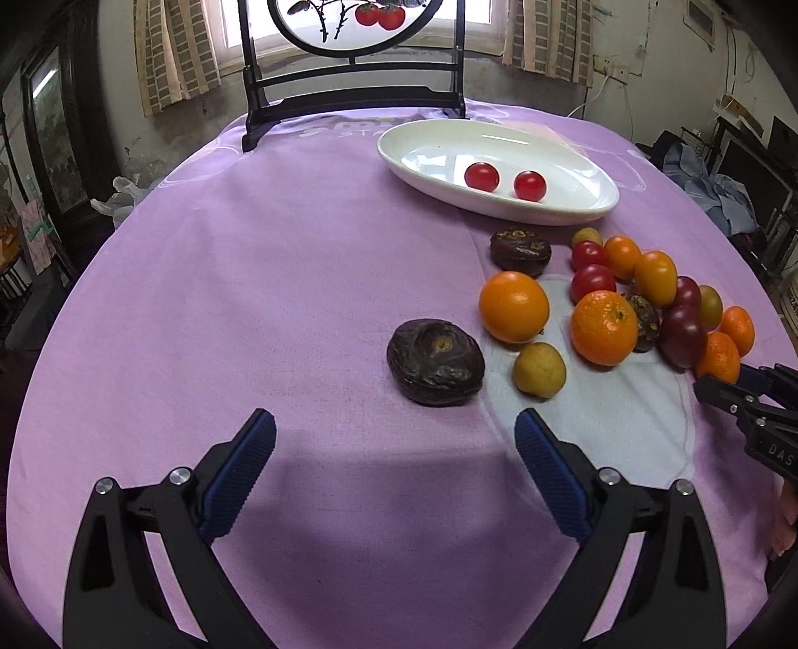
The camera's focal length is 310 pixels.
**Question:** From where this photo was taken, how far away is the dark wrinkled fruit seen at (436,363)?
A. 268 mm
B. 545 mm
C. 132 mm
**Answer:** C

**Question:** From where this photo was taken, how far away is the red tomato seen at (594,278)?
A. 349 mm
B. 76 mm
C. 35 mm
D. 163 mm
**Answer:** D

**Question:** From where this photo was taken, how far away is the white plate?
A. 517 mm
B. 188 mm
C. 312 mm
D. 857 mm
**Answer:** C

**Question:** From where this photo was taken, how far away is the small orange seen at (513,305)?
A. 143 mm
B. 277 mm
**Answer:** A

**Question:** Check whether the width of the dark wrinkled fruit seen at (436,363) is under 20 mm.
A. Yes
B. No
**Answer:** B

